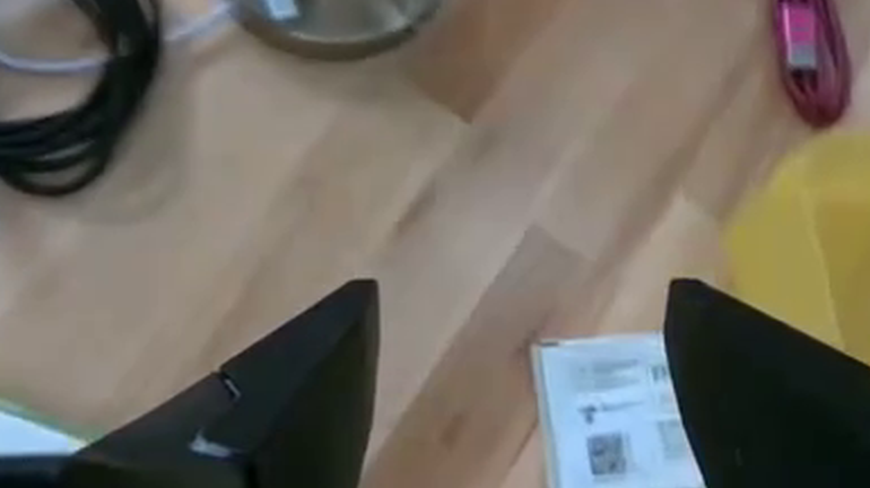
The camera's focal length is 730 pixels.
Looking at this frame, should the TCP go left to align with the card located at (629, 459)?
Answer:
no
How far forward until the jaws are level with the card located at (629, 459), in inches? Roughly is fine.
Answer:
about 5 in
